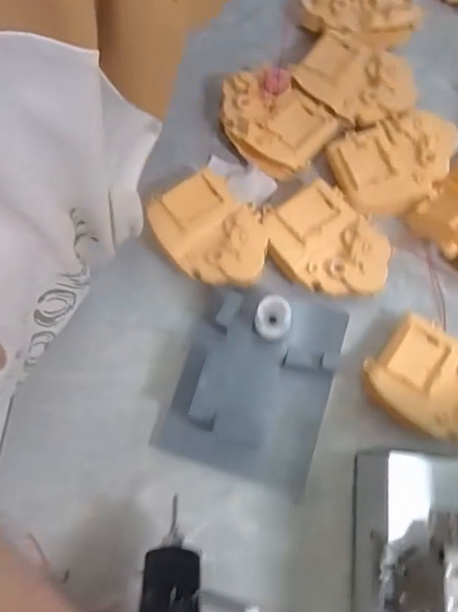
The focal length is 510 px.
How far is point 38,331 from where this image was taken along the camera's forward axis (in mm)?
341

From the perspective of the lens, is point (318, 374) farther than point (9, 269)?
Yes

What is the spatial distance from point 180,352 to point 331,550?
6.91 inches

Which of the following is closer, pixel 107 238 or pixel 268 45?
pixel 107 238

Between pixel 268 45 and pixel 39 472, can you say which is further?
pixel 268 45

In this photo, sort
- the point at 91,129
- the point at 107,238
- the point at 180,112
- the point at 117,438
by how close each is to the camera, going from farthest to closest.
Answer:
the point at 180,112 > the point at 117,438 > the point at 107,238 > the point at 91,129

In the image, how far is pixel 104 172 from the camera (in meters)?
0.281

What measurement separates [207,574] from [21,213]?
26.3cm

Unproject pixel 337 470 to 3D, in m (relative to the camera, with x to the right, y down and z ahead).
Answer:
(0.078, 0.118, 0.365)

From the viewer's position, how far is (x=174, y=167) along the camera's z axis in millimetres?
438

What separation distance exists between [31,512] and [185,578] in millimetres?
139

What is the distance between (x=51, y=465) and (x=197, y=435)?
0.108 m

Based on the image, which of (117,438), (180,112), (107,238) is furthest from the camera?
(180,112)

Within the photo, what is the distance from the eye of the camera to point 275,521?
1.171 feet

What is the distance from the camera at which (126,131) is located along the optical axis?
10.77 inches

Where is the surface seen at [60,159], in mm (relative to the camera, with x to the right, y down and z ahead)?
(-82, -71, 247)

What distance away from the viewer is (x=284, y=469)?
365 millimetres

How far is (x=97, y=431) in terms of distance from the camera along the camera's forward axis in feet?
1.235

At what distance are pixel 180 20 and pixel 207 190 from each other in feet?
0.430

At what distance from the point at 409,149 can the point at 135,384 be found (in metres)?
0.281

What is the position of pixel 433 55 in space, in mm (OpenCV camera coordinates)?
(189, -231, 466)

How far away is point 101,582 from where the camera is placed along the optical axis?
34.9 cm

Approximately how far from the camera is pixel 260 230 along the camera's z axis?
0.380 m
